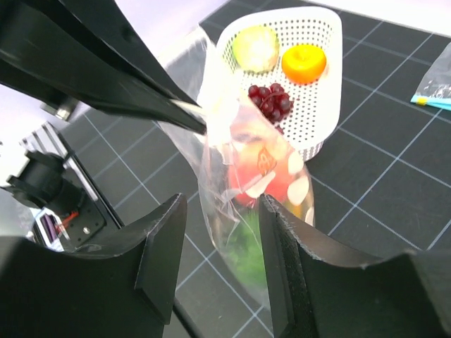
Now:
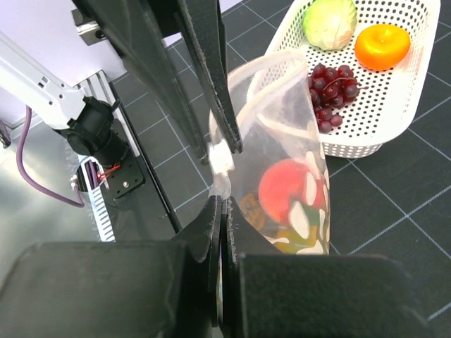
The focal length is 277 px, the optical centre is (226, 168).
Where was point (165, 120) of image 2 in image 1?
[119, 160]
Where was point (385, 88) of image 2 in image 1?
[315, 97]
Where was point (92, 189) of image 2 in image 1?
[51, 242]
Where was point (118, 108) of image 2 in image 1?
[70, 158]
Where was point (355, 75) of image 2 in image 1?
[287, 90]
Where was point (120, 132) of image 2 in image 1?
[74, 179]
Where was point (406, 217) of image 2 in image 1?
[354, 207]
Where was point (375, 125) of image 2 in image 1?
[312, 131]
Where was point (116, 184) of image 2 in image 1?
[76, 232]
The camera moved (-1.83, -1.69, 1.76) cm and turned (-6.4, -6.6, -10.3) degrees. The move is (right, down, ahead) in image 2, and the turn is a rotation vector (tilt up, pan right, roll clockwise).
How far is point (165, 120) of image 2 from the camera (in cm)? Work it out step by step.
Same point in image 1: (119, 160)
Lens distortion: small
Without the rotation = (119, 160) rotated by (6.4, 6.6, 10.3) degrees = (159, 114)
Disparity in x = 159 − 165 = -6 px, too small to triangulate
Depth by eye ≈ 59.3 cm
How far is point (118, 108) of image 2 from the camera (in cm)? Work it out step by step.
Same point in image 1: (70, 158)
Lens distortion: small
Without the rotation = (70, 158) rotated by (6.4, 6.6, 10.3) degrees = (114, 104)
Disparity in x = 114 − 118 = -4 px, too small to triangulate
Depth by eye ≈ 64.1 cm
